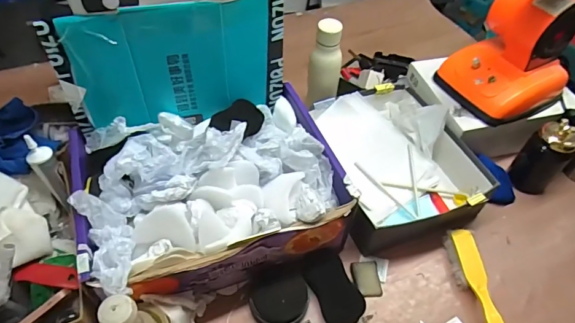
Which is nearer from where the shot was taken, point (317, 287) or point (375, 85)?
point (317, 287)

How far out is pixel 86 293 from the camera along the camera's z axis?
0.55 m

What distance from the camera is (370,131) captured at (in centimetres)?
83.7

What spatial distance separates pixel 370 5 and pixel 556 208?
2.469ft

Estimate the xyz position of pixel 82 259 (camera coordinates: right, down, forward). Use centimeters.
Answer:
(-27.0, 12.9, 54.8)

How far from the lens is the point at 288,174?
2.128ft

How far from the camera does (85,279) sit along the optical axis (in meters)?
0.53

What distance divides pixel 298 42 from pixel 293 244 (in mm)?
763

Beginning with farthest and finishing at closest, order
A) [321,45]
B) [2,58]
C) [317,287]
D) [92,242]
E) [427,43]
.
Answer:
[2,58] > [427,43] > [321,45] > [317,287] > [92,242]

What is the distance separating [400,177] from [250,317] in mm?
385

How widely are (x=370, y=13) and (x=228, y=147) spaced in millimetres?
829

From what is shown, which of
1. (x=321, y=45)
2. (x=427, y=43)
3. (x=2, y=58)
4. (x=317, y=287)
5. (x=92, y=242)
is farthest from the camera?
(x=2, y=58)

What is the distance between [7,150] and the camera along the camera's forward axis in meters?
0.68

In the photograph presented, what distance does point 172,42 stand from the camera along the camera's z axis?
637mm

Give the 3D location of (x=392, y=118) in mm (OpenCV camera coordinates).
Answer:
(223, -92, 883)

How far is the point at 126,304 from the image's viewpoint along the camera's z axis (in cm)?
47.4

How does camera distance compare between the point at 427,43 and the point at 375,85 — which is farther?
the point at 427,43

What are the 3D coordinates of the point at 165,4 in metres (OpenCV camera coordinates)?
(-0.174, -0.224, 0.594)

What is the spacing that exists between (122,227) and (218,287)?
173 mm

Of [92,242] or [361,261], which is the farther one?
[361,261]

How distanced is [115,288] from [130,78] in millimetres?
332

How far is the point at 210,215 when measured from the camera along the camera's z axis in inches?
23.46

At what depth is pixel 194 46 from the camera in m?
0.65
